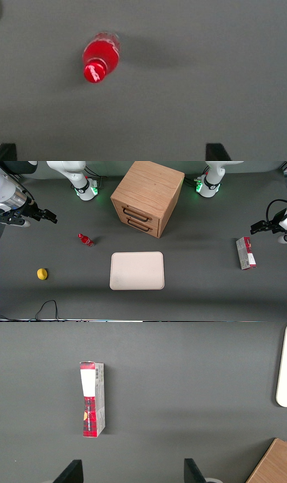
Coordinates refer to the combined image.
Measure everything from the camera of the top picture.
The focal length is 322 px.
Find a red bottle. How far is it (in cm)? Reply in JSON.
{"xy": [100, 58], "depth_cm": 45.2}
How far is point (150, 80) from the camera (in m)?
0.597
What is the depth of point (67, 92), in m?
0.599
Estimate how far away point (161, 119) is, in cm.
61.0
